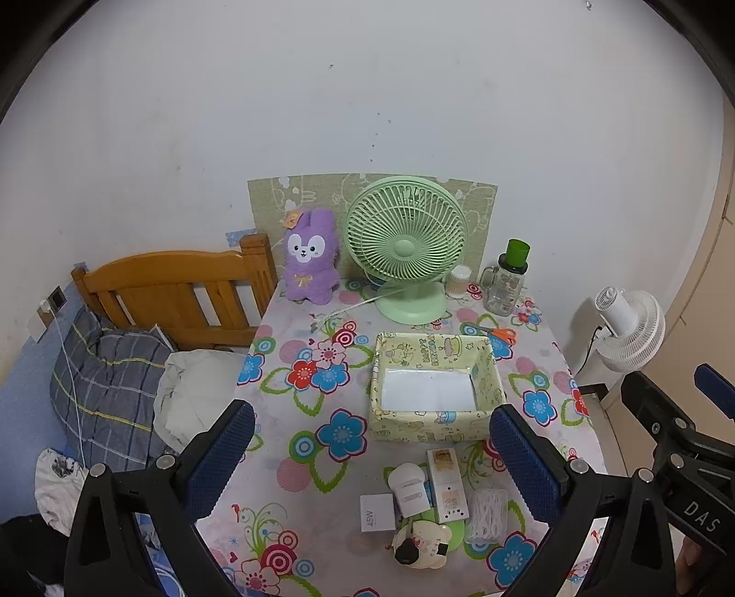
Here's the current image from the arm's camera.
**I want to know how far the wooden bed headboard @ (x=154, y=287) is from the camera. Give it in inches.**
29 in

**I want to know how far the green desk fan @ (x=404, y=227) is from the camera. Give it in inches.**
17 in

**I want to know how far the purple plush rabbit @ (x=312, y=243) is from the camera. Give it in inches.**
24 in

